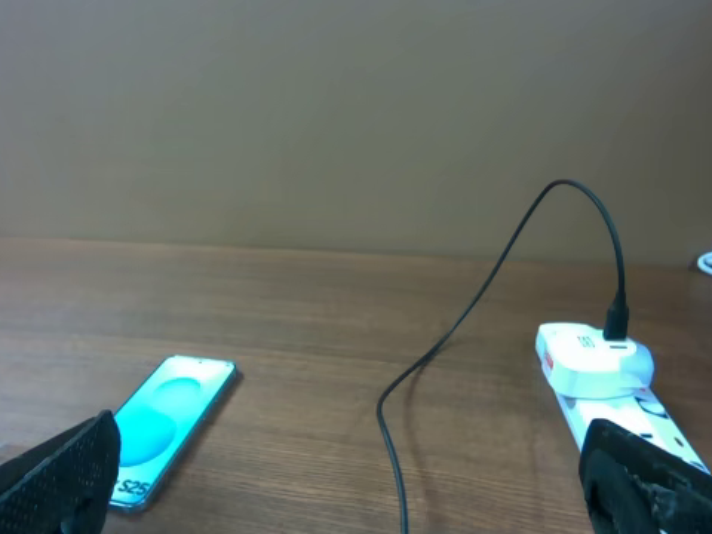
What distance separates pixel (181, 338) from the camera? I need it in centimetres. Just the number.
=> 46.9
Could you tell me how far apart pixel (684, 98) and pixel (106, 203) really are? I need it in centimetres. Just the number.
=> 73.9
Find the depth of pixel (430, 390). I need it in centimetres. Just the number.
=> 39.4
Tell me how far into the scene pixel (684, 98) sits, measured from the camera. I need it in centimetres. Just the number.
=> 51.5
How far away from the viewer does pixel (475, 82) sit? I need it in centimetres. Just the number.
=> 53.9
